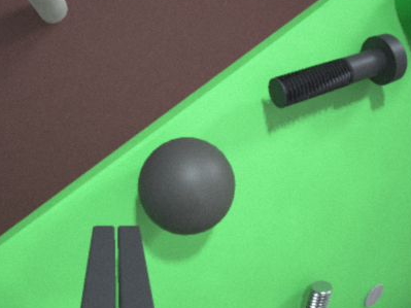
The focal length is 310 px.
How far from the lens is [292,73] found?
0.149m

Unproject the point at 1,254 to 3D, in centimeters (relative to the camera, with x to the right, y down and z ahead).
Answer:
(-10.5, 5.5, 13.2)

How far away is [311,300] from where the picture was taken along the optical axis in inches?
7.46

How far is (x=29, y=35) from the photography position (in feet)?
2.592

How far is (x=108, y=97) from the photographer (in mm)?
907

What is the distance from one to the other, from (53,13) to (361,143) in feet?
2.720

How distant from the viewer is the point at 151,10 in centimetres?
90.4

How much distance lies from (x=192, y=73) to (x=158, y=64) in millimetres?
119

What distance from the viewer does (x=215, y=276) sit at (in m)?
0.174

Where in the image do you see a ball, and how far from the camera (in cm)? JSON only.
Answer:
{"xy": [186, 185], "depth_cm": 11.3}

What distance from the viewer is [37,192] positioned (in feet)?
2.888

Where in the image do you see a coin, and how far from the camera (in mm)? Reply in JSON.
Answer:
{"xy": [373, 294], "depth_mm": 233}

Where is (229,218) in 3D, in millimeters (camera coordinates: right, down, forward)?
(14, 36, 169)

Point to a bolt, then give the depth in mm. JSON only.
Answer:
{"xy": [342, 72], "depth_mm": 153}

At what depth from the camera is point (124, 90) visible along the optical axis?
91.9cm
